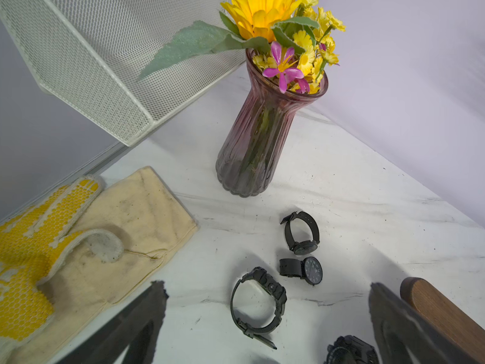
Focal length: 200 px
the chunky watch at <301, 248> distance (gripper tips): 0.25 meters
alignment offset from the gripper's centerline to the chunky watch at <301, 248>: right by 0.05 meters, down by 0.15 meters
